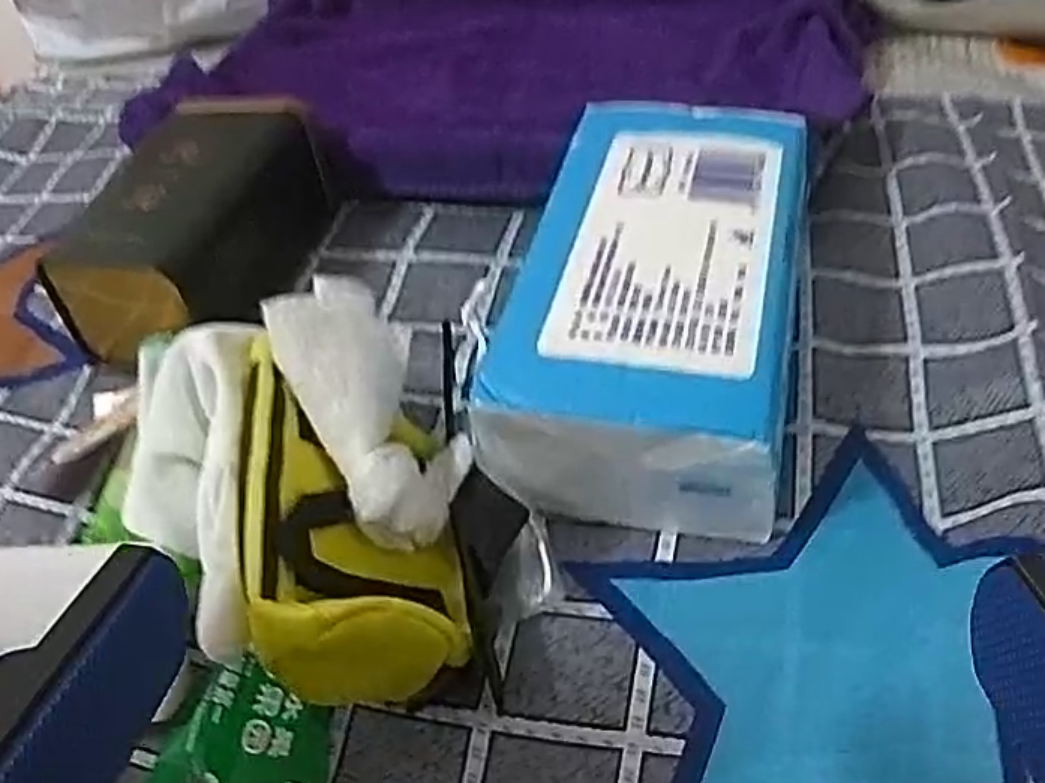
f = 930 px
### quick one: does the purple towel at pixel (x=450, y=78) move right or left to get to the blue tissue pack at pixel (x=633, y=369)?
right

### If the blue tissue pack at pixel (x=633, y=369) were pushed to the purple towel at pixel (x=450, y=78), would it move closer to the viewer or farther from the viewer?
farther

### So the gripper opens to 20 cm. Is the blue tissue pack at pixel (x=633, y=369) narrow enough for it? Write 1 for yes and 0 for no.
1

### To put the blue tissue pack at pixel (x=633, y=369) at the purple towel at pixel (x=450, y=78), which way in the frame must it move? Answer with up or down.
up

